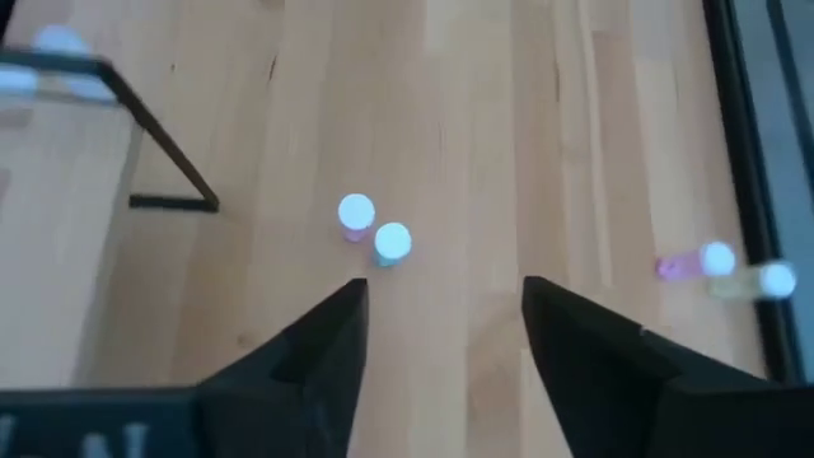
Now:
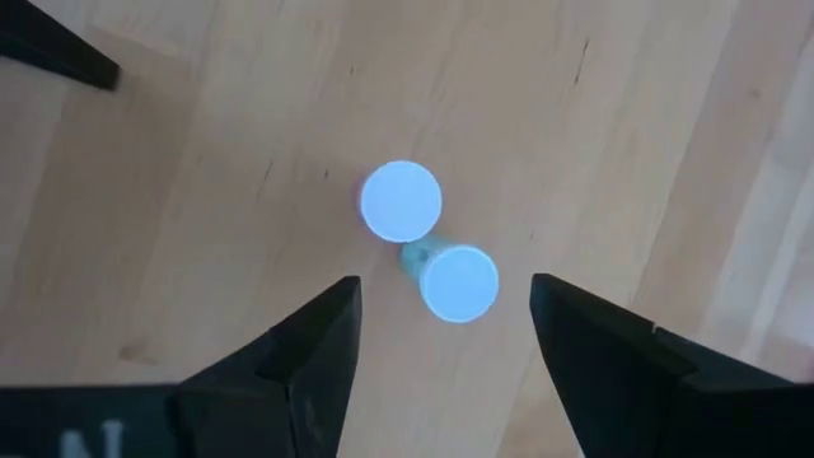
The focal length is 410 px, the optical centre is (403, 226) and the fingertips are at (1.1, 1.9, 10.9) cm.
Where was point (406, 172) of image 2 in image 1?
[355, 199]
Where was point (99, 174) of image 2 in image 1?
[216, 252]
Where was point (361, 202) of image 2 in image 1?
[339, 214]
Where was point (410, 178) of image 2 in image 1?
[357, 200]
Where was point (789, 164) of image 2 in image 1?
[579, 162]
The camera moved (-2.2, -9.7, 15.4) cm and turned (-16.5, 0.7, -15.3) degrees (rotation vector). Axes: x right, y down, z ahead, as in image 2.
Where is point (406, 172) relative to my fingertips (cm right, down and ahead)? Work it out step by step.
Match in image 1: (355, 199)
Lens distortion: small
Without the rotation = (355, 199) rotated by (16.5, -0.7, 15.3) degrees = (372, 62)
Parallax in y = 62 - 172 = -110 px
Pixels from centre = 62 - 226 = -164 px
Depth = (focal length × move down - pixels from centre × move ahead) / parallax = (410 × (-9.7) - (-164) × 15.4) / (-110) = (-3977 - (-2525.6)) / (-110) = -1451.4 / (-110) = 13.2 cm
Right of the camera = (x - centre x) × depth / focal length = (406 - 403) × 13.2 / 410 = 0.1 cm
Down from the camera = (y - centre y) × depth / focal length = (172 - 226) × 13.2 / 410 = -1.7 cm
From the fingertips = (right, down, depth) - fingertips = (0.1, -1.7, 13.2) - (1.1, 1.9, 10.9) = (-1.0, -3.6, 2.3) cm
Would the fingertips close on that exact spot? no
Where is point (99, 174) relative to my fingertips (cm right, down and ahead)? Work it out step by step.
Match in image 1: (216, 252)
Lens distortion: small
Without the rotation = (216, 252) rotated by (16.5, -0.7, 15.3) degrees = (218, 79)
Parallax in x = 218 - 99 = 119 px
Pixels from centre = 218 - 403 = -185 px
Depth = (focal length × move right - pixels from centre × move ahead) / parallax = (410 × (-2.2) - (-185) × 15.4) / 119 = (-902 - (-2849)) / 119 = 1947 / 119 = 16.4 cm
Right of the camera = (x - centre x) × depth / focal length = (99 - 403) × 16.4 / 410 = -12.2 cm
Down from the camera = (y - centre y) × depth / focal length = (174 - 226) × 16.4 / 410 = -2.1 cm
From the fingertips = (right, down, depth) - fingertips = (-12.2, -2.1, 16.4) - (1.1, 1.9, 10.9) = (-13.3, -4.0, 5.5) cm
Would the fingertips close on that exact spot? no
